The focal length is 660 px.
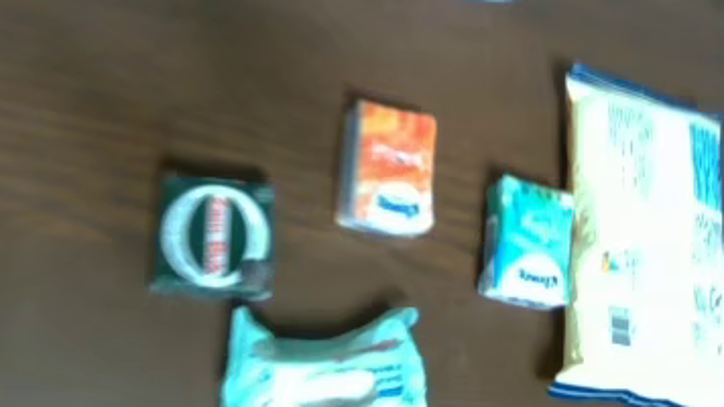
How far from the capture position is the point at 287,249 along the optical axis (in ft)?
1.277

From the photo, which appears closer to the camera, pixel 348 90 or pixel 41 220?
pixel 41 220

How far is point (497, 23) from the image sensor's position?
484mm

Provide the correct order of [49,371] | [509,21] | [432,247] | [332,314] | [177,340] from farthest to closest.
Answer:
[509,21] → [432,247] → [332,314] → [177,340] → [49,371]

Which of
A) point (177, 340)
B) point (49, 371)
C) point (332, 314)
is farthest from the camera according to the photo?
point (332, 314)

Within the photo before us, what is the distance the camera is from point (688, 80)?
53.6 centimetres

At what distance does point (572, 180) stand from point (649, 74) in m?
0.142

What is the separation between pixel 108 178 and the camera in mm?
362

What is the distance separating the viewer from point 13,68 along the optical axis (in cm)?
35.7

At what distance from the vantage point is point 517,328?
0.430 metres

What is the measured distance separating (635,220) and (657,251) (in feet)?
0.080

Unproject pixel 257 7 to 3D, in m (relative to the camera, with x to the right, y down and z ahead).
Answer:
(-0.067, -0.125, 0.419)

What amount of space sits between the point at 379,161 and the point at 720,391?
0.261 meters

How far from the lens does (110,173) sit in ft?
1.190

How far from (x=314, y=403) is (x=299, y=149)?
0.503 ft

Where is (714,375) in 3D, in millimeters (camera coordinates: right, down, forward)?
(219, 107, 424)

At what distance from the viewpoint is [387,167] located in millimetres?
388

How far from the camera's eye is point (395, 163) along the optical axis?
0.391 meters

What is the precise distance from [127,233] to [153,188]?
3.0 cm

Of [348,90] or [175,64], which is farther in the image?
[348,90]

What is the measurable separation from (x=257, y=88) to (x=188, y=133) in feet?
0.173

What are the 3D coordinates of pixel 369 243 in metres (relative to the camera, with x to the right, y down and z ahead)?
(0.004, 0.024, 0.408)

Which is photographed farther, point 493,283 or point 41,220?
point 493,283
